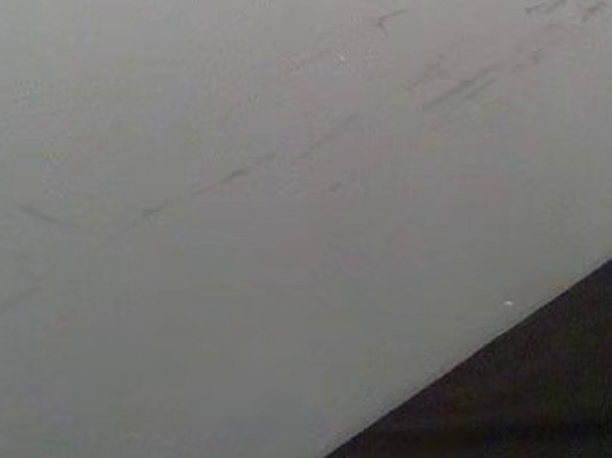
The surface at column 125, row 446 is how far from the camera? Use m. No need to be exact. 0.42 m.
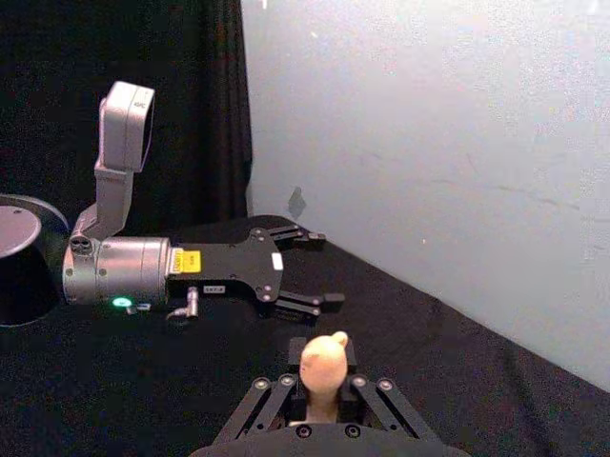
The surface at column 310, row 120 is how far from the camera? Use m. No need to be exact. 0.72 m.
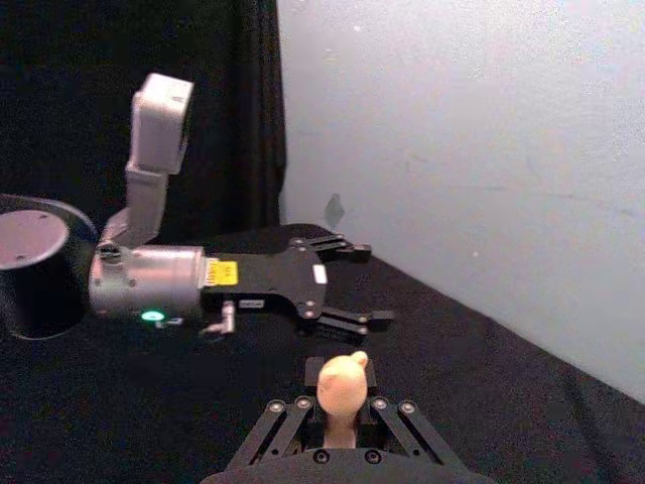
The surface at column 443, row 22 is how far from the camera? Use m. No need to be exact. 0.51 m.
